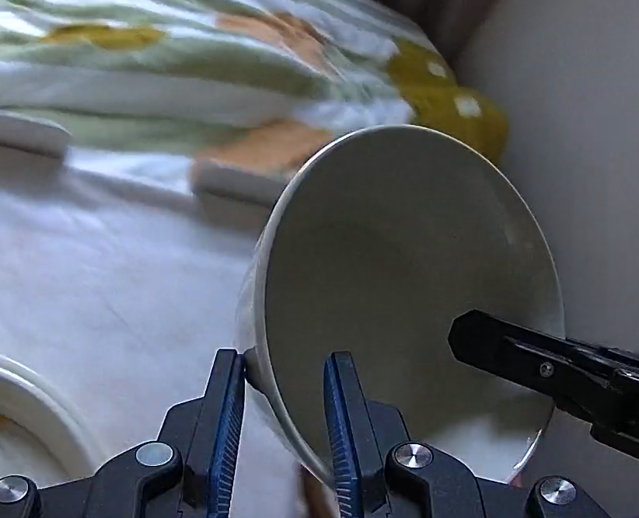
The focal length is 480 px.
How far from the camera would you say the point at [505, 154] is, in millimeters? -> 1123 millimeters
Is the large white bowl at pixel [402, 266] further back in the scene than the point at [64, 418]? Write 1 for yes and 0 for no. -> 0
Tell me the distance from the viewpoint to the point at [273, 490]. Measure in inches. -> 11.7 inches
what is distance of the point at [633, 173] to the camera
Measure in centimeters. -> 77.2 centimeters
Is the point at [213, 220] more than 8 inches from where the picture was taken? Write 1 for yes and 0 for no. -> 1
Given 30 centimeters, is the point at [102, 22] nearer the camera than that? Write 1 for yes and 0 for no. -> 0
